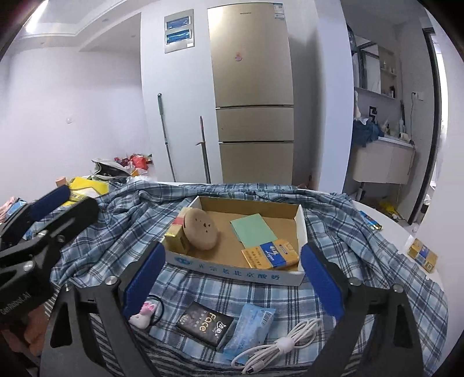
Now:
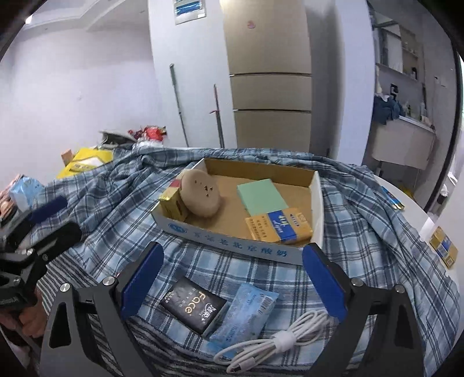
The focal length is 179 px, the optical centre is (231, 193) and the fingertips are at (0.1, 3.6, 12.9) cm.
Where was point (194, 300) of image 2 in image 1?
[207, 320]
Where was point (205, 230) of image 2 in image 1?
[209, 262]
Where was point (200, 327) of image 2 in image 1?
[215, 341]
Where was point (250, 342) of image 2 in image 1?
[258, 347]
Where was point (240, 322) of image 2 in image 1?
[248, 333]
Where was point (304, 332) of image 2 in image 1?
[301, 336]
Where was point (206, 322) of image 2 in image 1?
[219, 337]
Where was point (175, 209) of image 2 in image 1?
[179, 244]
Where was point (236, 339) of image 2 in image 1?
[246, 346]
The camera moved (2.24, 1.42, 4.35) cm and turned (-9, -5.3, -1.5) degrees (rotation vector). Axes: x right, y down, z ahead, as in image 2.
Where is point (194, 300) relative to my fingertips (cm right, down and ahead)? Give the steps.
In image 1: (207, 320)
Lens distortion: large, but it has little effect on this depth
Without the rotation = (207, 320) rotated by (9, 5.3, 1.5) degrees = (222, 280)
Parallax in x = 222 - 194 = 28 px
Pixels from centre = 222 - 231 = -9 px
Depth = (focal length × move right - pixels from centre × move ahead) / parallax = (179 × 2.24 - (-9) × 4.35) / 28 = (400.96 - (-39.15)) / 28 = 440.11 / 28 = 15.7 cm
Right of the camera ≈ -3.7 cm
Down from the camera ≈ 11.0 cm
From the fingertips = (right, down, depth) - fingertips = (-3.7, 11.0, 15.7) - (0.1, 3.6, 12.9) = (-3.8, 7.4, 2.8) cm
Between the fingers? no
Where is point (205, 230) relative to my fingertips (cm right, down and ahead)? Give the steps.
In image 1: (209, 262)
Lens distortion: small
Without the rotation = (209, 262) rotated by (9, 5.3, 1.5) degrees = (225, 231)
Parallax in x = 225 - 205 = 20 px
Pixels from centre = 225 - 231 = -6 px
Depth = (focal length × move right - pixels from centre × move ahead) / parallax = (179 × 2.24 - (-6) × 4.35) / 20 = (400.96 - (-26.1)) / 20 = 427.06 / 20 = 21.4 cm
Right of the camera = (x - centre x) × depth / focal length = (205 - 231) × 21.4 / 179 = -3.1 cm
Down from the camera = (y - centre y) × depth / focal length = (230 - 193) × 21.4 / 179 = 4.4 cm
From the fingertips = (right, down, depth) - fingertips = (-3.1, 4.4, 21.4) - (0.1, 3.6, 12.9) = (-3.2, 0.8, 8.5) cm
Between the fingers? no
